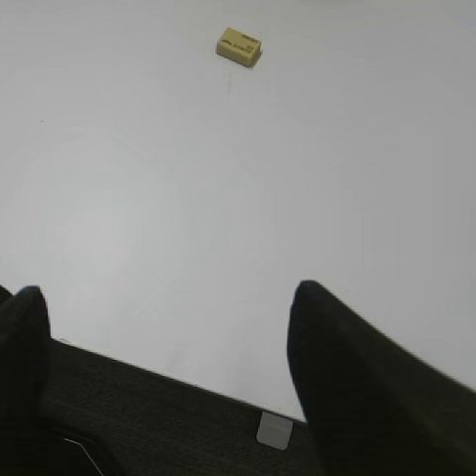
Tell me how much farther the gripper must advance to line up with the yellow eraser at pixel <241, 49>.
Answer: Approx. 314 mm
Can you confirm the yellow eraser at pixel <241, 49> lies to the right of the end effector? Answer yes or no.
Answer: Yes
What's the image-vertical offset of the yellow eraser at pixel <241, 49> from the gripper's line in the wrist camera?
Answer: 36 mm up
